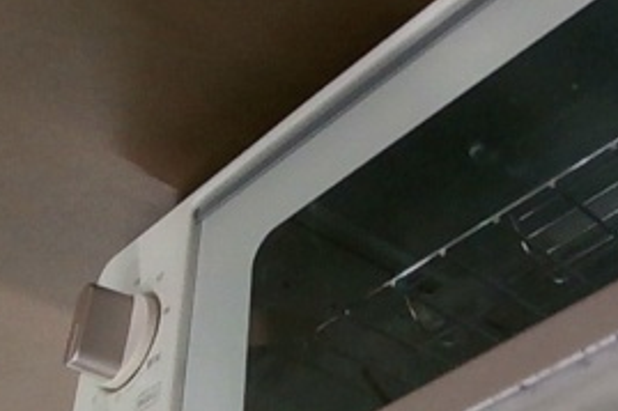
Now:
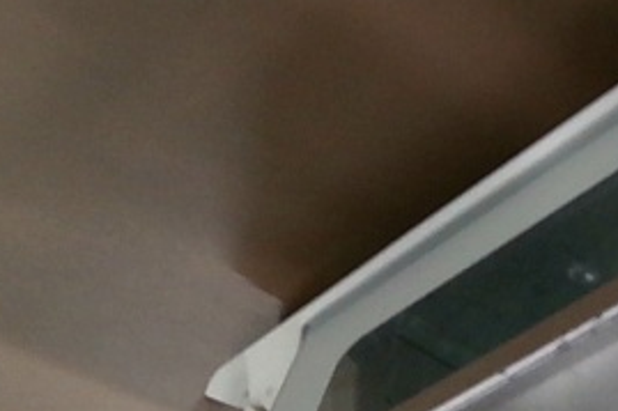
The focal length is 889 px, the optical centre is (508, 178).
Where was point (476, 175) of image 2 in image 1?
[371, 51]
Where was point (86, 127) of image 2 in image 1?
out of view
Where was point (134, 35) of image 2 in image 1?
out of view
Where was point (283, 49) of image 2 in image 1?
out of view
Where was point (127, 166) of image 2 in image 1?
out of view
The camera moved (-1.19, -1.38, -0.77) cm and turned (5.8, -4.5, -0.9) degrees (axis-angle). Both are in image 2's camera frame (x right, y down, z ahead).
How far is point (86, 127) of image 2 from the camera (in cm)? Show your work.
In image 1: out of view, so can't triangulate
Depth by eye ≈ 31.5 cm
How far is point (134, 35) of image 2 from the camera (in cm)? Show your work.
In image 1: out of view, so can't triangulate
Depth by eye ≈ 29.0 cm
